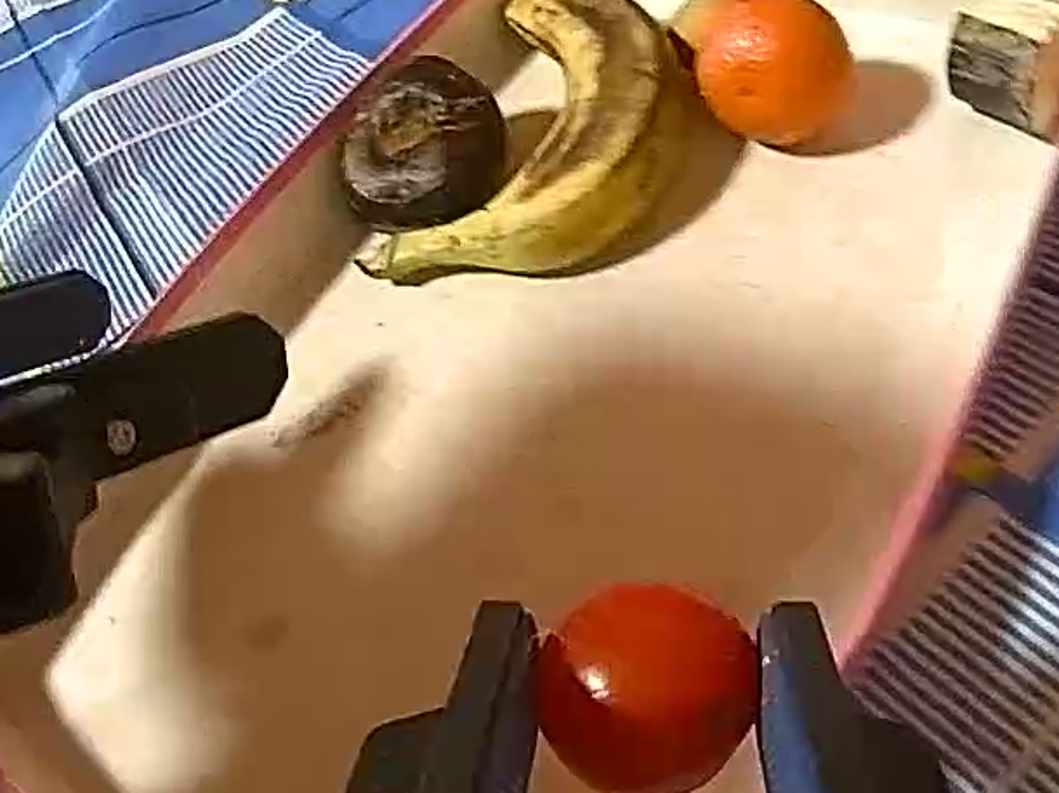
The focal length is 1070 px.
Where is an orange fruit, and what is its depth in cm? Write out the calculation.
Location: (776, 56)
Endpoints: (714, 23), (838, 113)
Apparent span = sqrt((838 - 714)^2 + (113 - 23)^2) = 153 px
Actual span: about 3.7 cm
Depth = focal length * actual span / apparent span = 1070 * 3.7 / 153 = 25.9 cm
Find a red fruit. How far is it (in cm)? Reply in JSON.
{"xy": [643, 682], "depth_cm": 11.0}
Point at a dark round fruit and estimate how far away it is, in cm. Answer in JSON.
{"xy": [420, 158], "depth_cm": 26.8}
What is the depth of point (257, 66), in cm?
37.8
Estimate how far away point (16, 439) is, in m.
0.13
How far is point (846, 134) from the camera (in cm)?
27.1
